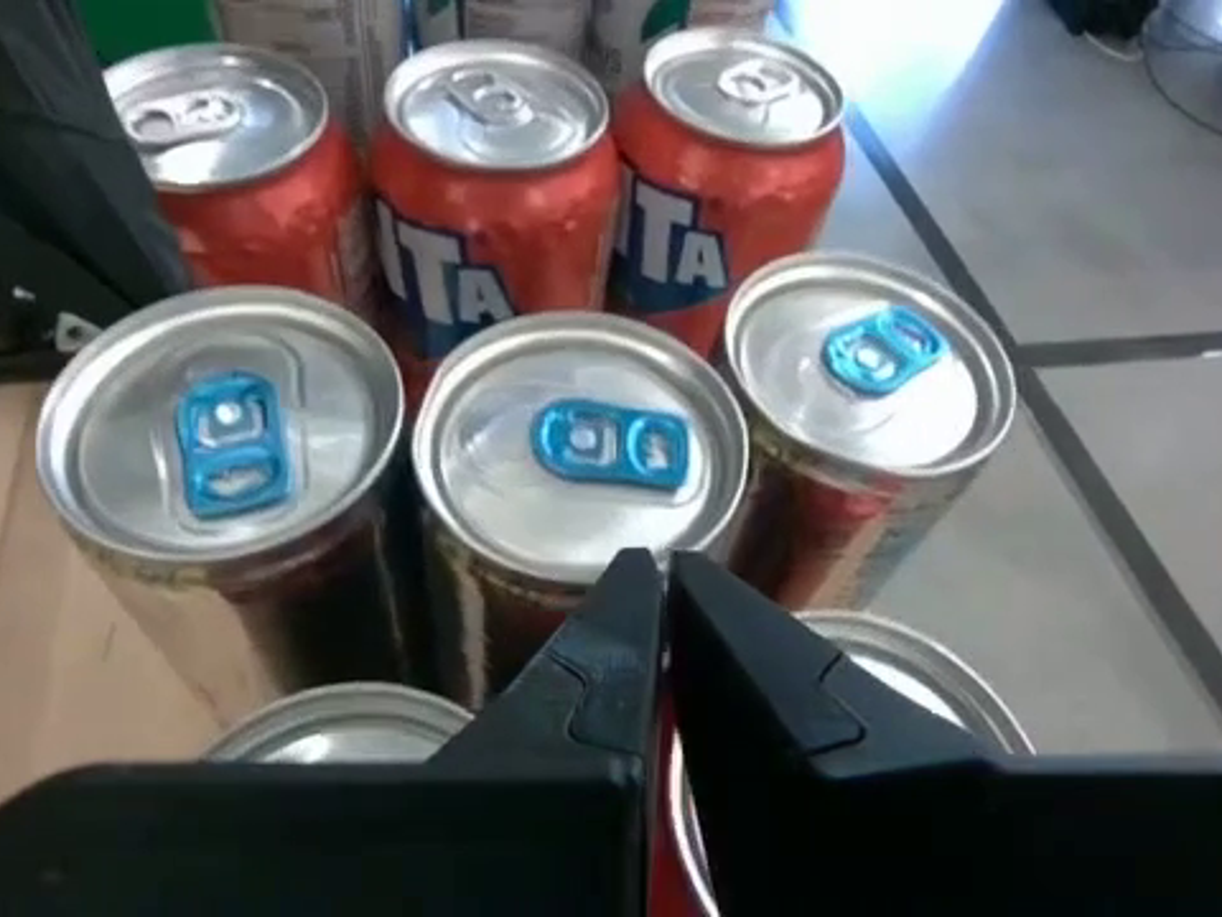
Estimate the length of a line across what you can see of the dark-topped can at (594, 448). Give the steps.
True span ~ 5.4 cm
Opposite edges: (427, 552), (716, 374)
Span in pixels = sqrt((716 - 427)**2 + (552 - 374)**2) = 339 px
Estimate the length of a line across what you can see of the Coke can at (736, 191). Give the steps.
True span ~ 5.5 cm
Opposite edges: (625, 188), (834, 194)
Span in pixels = sqrt((834 - 625)**2 + (194 - 188)**2) = 209 px
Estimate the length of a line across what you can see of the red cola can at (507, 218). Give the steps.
True span ~ 5.8 cm
Opposite edges: (378, 225), (615, 214)
Span in pixels = sqrt((615 - 378)**2 + (225 - 214)**2) = 237 px
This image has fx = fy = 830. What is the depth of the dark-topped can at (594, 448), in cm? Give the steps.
Distance from the camera = focal length * true span / span in pixels = 830 * 5.4 / 339 = 13.2 cm
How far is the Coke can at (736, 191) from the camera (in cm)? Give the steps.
Distance from the camera = focal length * true span / span in pixels = 830 * 5.5 / 209 = 21.8 cm
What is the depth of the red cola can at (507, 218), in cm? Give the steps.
Distance from the camera = focal length * true span / span in pixels = 830 * 5.8 / 237 = 20.3 cm
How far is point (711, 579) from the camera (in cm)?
9.4
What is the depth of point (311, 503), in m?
0.117
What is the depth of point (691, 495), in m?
0.123
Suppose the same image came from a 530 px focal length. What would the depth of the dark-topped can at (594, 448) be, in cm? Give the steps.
Distance from the camera = focal length * true span / span in pixels = 530 * 5.4 / 339 = 8.4 cm
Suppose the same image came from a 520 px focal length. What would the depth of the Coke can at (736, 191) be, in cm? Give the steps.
Distance from the camera = focal length * true span / span in pixels = 520 * 5.5 / 209 = 13.7 cm
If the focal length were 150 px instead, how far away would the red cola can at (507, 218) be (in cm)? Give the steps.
Distance from the camera = focal length * true span / span in pixels = 150 * 5.8 / 237 = 3.7 cm
